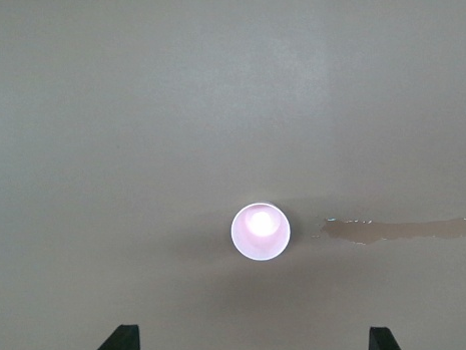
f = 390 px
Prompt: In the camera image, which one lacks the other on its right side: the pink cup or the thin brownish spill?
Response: the thin brownish spill

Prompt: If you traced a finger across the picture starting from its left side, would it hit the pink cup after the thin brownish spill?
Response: no

